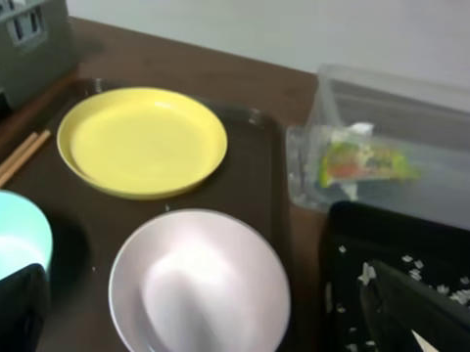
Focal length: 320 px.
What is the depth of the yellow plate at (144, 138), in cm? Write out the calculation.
Physical span ~ 18.2 cm
Edges: (58, 143), (226, 143)
Apparent span = 226 - 58 = 168 px
Distance from the camera = focal length * physical span / apparent span = 320 * 18.2 / 168 = 34.7 cm
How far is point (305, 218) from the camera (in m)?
0.324
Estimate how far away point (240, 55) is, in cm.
58.4
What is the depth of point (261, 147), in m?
0.396
